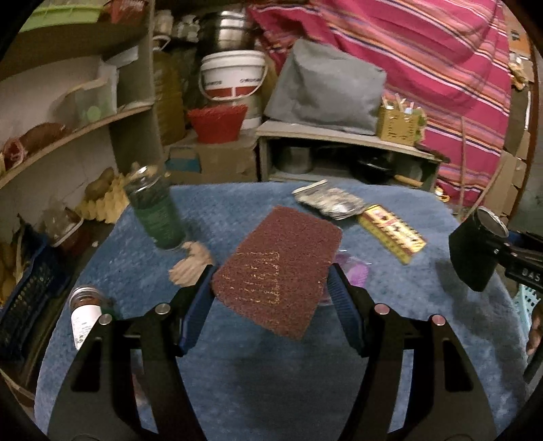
- estimated 3D distance, the spot at pixel (367,244) to the spot at pixel (151,222): 0.31 metres
- estimated 3D distance, the spot at pixel (226,242) to the spot at pixel (304,366): 0.20 metres
- estimated 3D distance, the spot at pixel (239,331) to the spot at pixel (250,139): 0.67 metres
- estimated depth of the spot at pixel (304,366): 0.16 metres
- the spot at pixel (239,331)/the spot at pixel (201,293) closer to camera: the spot at pixel (201,293)
- the spot at pixel (367,244) range from camera: 0.30 metres
- measured depth of the spot at pixel (226,242): 0.31 metres
- depth to the spot at pixel (250,139): 0.73 metres
